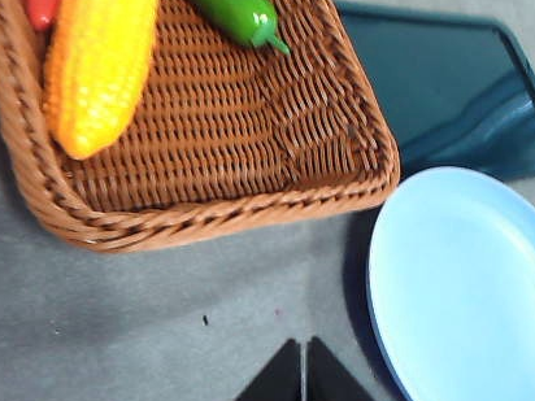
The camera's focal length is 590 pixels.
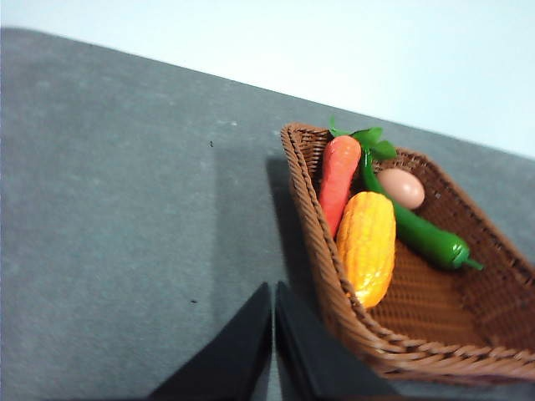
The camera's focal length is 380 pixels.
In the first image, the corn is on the left.
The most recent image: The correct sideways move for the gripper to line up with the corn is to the right.
